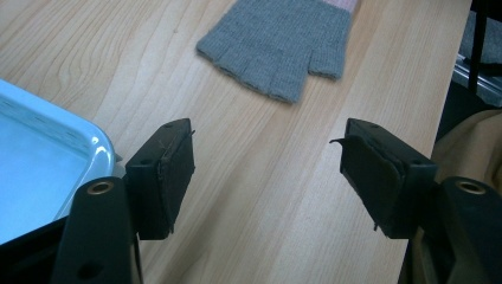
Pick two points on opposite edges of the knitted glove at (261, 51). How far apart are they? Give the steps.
Real span ~ 12.4 cm
Edges: (199, 51), (343, 51)
Apparent span = 343 - 199 = 144 px
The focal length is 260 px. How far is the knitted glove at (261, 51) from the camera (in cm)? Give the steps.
Distance = focal length * real span / apparent span = 260 * 12.4 / 144 = 22.4 cm
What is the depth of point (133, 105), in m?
0.19
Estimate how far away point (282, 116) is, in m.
0.20
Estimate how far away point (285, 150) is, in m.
0.19
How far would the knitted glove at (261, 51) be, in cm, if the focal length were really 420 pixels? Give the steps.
Distance = focal length * real span / apparent span = 420 * 12.4 / 144 = 36.2 cm
